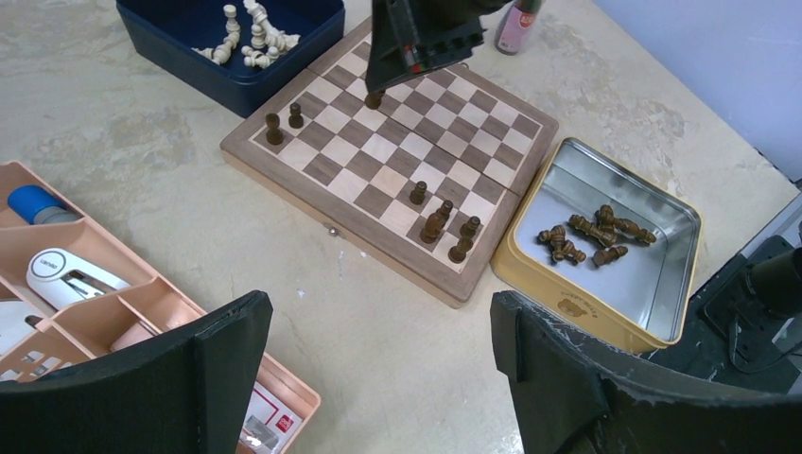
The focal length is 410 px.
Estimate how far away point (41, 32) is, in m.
0.447
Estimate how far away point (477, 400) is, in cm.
36.5
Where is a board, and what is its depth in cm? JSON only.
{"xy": [452, 134], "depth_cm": 46.9}
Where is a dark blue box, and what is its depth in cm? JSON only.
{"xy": [240, 85], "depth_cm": 40.7}
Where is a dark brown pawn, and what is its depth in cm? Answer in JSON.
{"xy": [274, 132], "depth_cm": 40.2}
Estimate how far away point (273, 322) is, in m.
0.358
